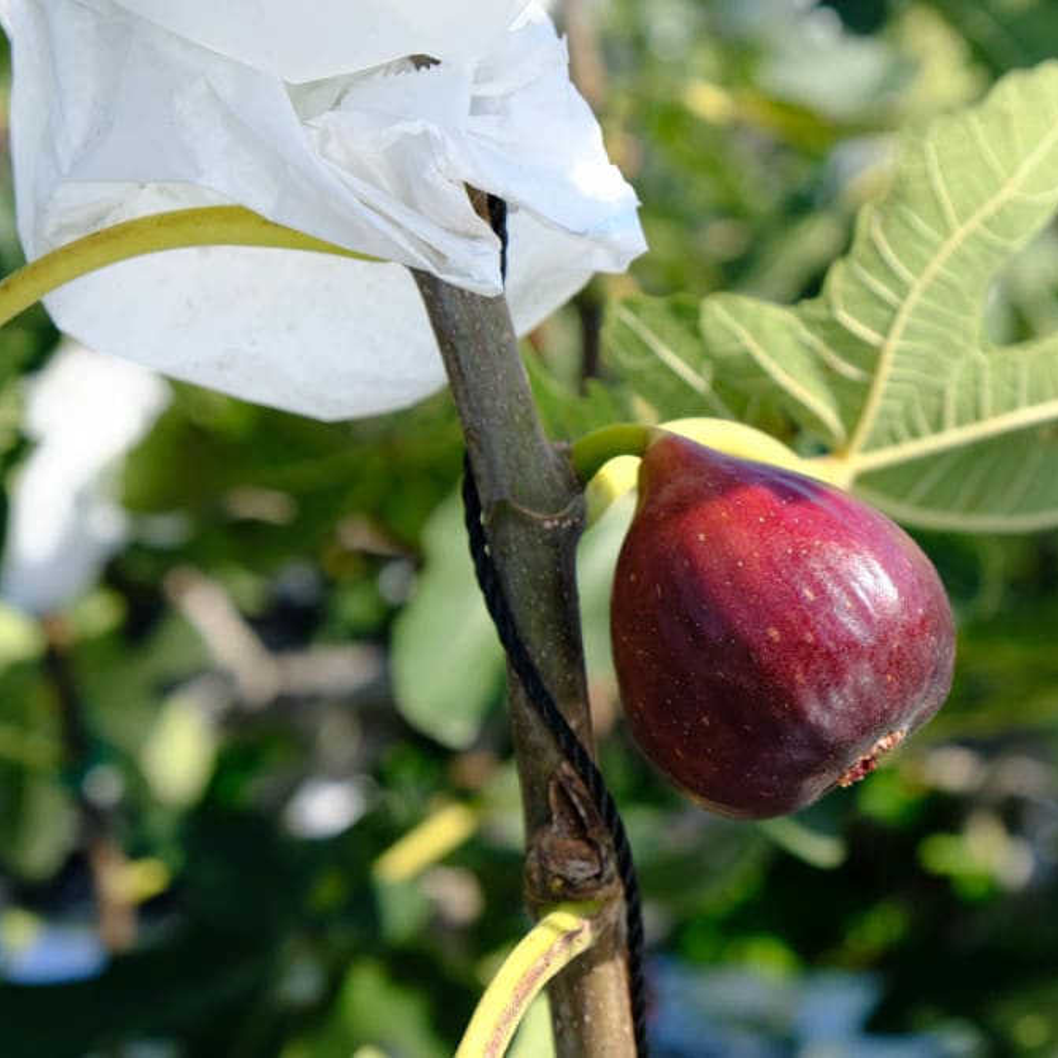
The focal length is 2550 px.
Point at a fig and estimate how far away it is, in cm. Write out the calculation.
Location: (768, 630)
Endpoints: (657, 437), (857, 779)
Size in pixels = sqrt((857 - 657)^2 + (779 - 437)^2) = 396 px
Physical size: about 5.4 cm
Distance = focal length * physical size / size in pixels = 2550 * 5.4 / 396 = 34.8 cm
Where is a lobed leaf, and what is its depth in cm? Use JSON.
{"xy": [974, 389], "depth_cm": 43.1}
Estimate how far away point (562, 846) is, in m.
0.355
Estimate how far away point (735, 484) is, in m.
0.347
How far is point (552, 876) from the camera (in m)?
0.355
